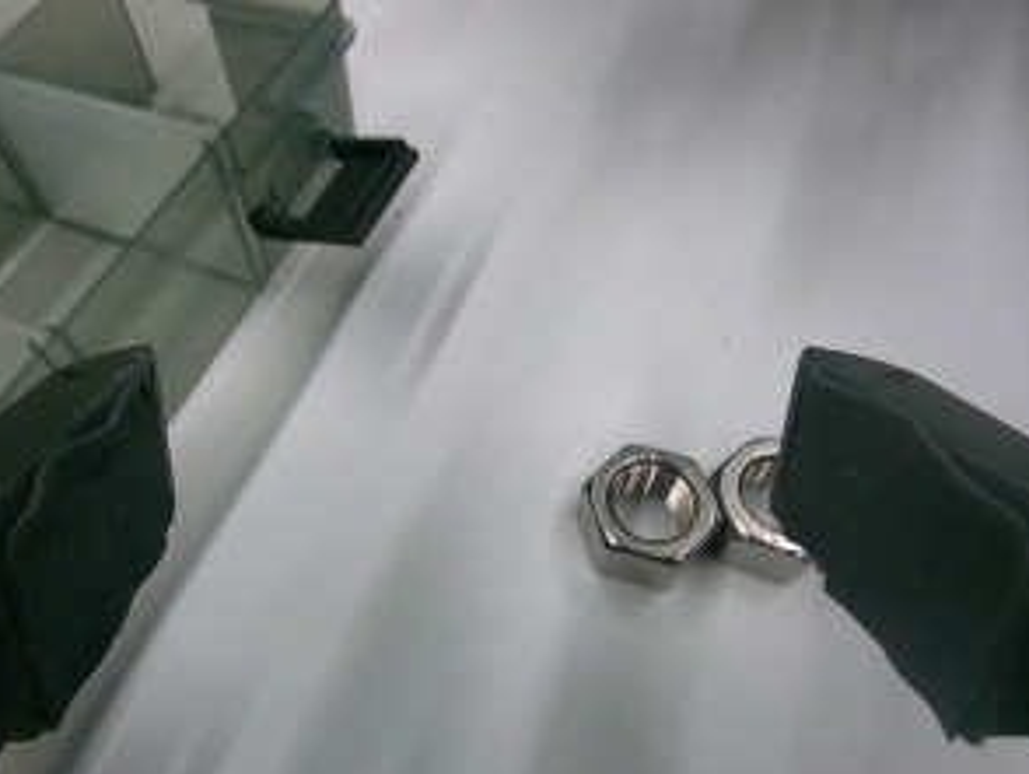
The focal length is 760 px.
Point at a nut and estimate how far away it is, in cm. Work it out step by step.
Pixel: (649, 502)
Edge pixels: (600, 564), (690, 462)
Apparent size = sqrt((690 - 600)^2 + (564 - 462)^2) = 136 px
Physical size ≈ 2.4 cm
Depth = focal length * physical size / apparent size = 760 * 2.4 / 136 = 13.4 cm
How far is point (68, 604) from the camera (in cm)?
7.1
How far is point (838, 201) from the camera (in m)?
0.18
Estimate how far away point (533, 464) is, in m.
0.15
